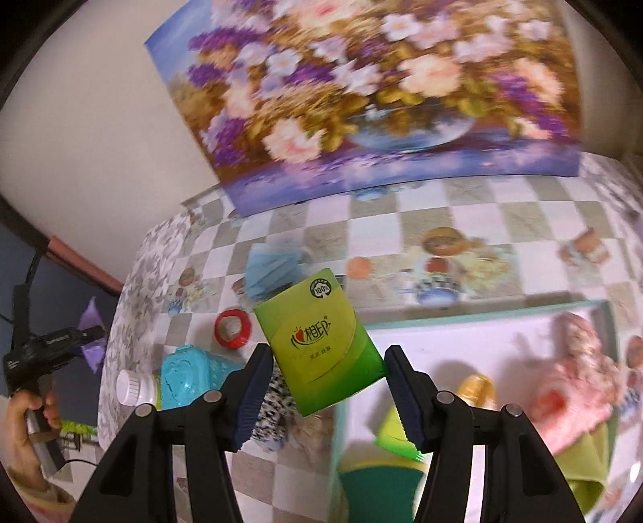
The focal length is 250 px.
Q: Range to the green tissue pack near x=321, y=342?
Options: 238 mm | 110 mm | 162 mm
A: 110 mm
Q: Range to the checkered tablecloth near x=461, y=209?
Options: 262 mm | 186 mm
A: 262 mm
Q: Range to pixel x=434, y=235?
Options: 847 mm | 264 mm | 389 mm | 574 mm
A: 264 mm
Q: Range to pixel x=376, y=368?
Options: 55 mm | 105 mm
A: 105 mm
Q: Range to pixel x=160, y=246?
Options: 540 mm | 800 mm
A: 540 mm
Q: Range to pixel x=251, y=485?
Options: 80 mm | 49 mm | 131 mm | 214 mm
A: 214 mm
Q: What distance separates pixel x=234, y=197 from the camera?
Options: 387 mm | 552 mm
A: 387 mm
